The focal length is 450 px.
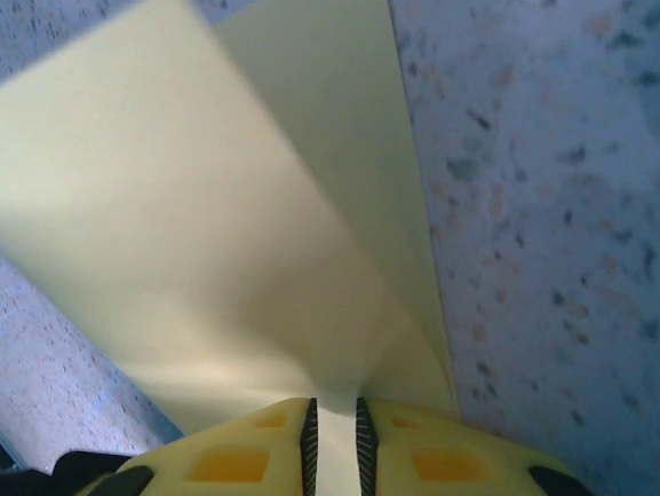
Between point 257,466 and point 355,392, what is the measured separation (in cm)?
2.8

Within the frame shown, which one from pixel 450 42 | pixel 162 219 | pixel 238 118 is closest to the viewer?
pixel 450 42

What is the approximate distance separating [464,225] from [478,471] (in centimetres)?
3.7

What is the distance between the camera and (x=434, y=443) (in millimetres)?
69

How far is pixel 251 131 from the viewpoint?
0.080 metres

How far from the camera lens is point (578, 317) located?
0.202ft

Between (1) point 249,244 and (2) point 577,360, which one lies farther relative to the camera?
(1) point 249,244

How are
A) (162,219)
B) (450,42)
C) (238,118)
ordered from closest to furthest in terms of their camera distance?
(450,42) < (238,118) < (162,219)

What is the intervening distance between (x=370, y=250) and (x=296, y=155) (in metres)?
0.021

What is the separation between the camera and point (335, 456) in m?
0.104

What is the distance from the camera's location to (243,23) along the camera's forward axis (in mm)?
79

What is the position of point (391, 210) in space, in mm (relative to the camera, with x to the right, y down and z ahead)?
(10, -6, 72)

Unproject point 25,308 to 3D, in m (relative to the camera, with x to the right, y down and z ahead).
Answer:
(-0.161, 0.032, 0.234)

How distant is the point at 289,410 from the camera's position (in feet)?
0.266

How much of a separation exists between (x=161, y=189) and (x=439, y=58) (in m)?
0.065

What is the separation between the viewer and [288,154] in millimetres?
78

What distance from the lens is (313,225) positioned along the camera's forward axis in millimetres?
80

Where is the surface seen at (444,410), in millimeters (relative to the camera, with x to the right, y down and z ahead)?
(21, 30, 81)

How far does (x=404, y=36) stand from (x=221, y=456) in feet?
0.226

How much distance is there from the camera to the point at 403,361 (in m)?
0.081

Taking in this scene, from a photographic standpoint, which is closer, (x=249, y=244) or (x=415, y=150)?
(x=415, y=150)

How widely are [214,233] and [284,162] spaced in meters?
0.025
